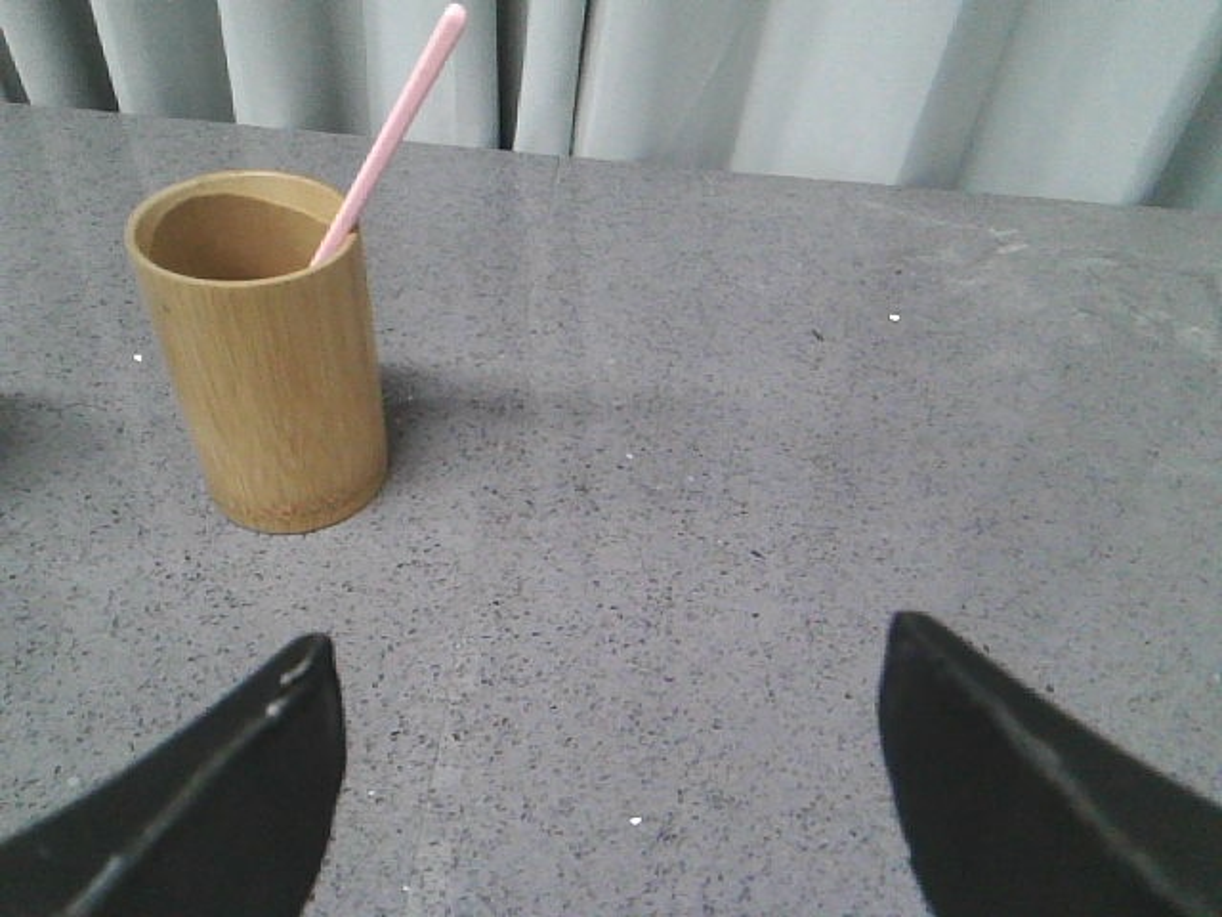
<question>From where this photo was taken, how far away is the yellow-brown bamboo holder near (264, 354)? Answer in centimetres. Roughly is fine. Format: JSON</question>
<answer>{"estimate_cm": 33}</answer>
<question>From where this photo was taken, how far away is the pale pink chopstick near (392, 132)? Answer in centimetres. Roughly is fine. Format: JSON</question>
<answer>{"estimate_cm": 32}</answer>
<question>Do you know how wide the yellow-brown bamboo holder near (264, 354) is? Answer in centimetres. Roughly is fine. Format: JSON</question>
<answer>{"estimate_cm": 7}</answer>
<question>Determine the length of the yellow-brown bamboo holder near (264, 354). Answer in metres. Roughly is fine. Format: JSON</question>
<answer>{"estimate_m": 0.15}</answer>
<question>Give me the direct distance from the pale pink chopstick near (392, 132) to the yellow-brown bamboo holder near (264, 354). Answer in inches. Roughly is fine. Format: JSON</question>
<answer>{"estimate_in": 4}</answer>
